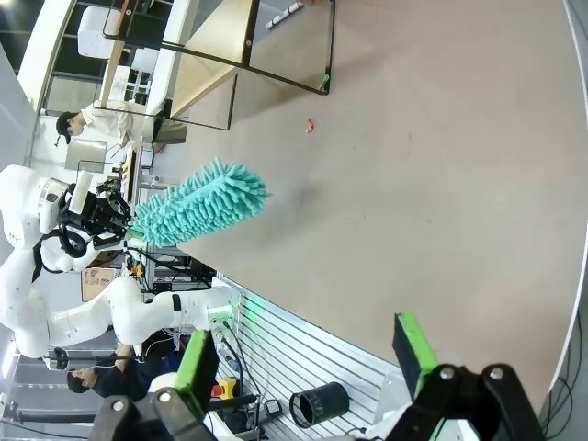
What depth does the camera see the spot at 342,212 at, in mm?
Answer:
Roughly 484mm.
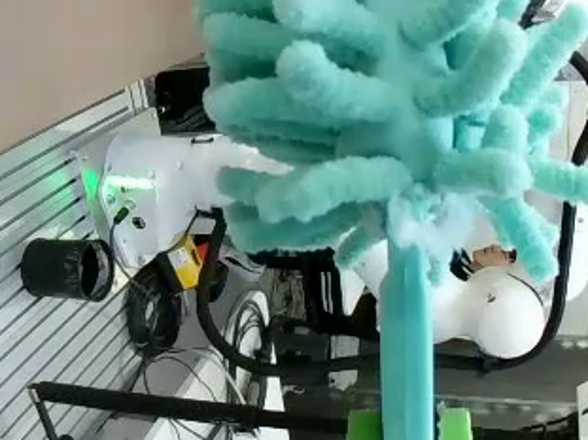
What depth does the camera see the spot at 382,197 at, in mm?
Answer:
Roughly 120mm.
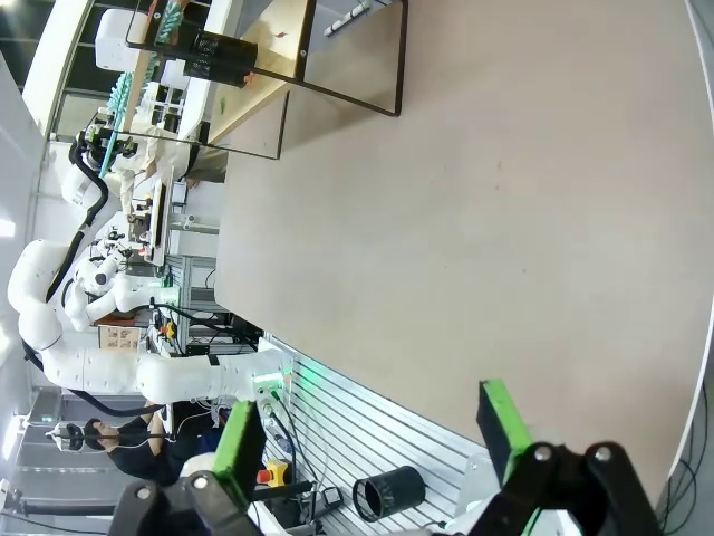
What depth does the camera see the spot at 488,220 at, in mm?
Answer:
Roughly 399mm.
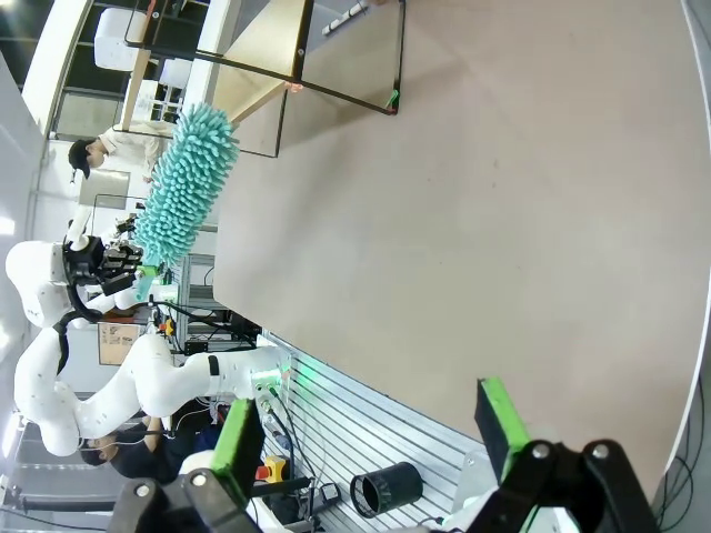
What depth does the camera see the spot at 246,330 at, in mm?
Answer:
Roughly 2814mm.
